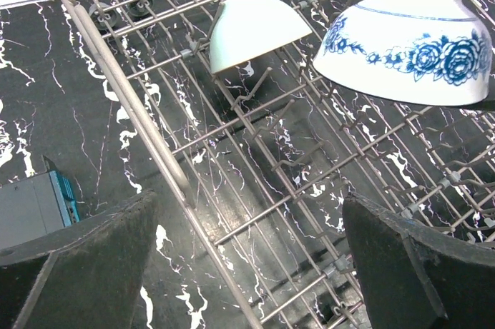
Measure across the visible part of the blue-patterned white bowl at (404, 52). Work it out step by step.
Real size ~ 9.7 cm
Opposite edges: (326, 33), (491, 52)
Size in the image = sqrt((491 - 326)**2 + (52 - 33)**2) = 166 px
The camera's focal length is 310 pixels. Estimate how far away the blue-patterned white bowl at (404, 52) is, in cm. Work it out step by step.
Depth = focal length * real size / size in the image = 310 * 9.7 / 166 = 18.1 cm
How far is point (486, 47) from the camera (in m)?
0.177
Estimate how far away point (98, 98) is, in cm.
38.2
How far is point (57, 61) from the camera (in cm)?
38.8
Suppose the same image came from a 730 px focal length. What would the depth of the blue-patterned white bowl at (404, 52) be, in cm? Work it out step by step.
Depth = focal length * real size / size in the image = 730 * 9.7 / 166 = 42.7 cm
